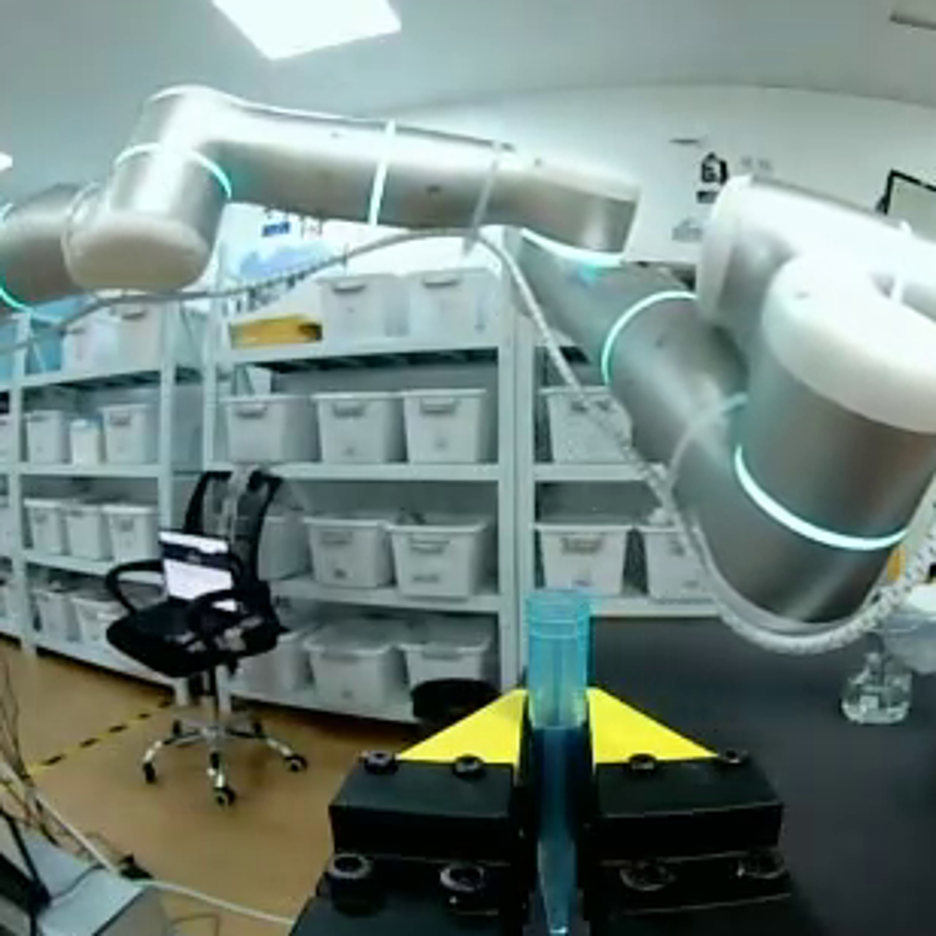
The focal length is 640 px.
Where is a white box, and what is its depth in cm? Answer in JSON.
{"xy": [448, 420], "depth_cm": 202.3}
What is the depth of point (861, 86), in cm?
227.0
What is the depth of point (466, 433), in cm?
202.2
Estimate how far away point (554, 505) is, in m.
2.270
